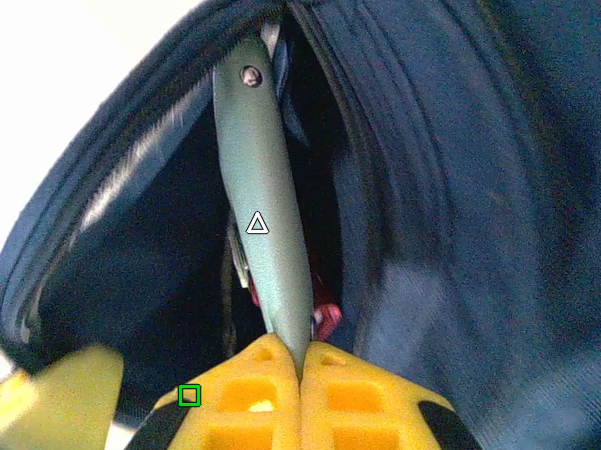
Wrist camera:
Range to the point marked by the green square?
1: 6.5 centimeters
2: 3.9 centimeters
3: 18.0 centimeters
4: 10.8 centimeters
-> 1: 6.5 centimeters
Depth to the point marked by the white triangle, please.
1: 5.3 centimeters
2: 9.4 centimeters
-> 2: 9.4 centimeters
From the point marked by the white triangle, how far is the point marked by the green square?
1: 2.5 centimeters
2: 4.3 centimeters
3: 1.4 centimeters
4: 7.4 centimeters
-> 2: 4.3 centimeters
